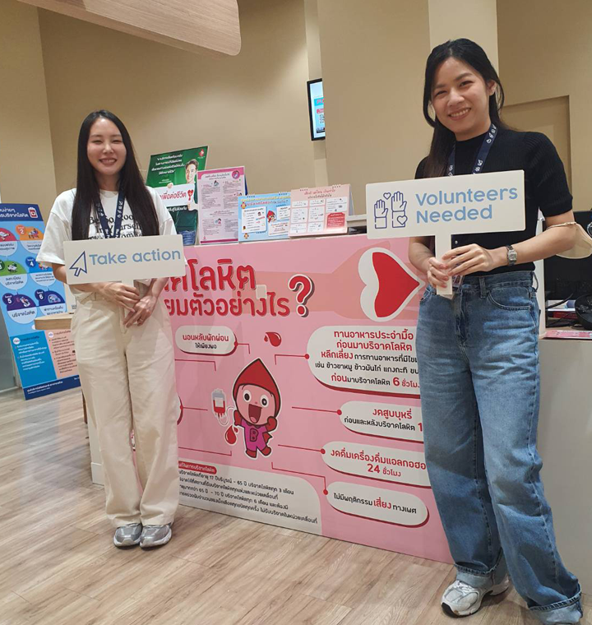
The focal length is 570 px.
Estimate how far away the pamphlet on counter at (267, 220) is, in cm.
238.1
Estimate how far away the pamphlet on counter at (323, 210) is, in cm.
223.8
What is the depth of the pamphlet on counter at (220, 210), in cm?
254.5
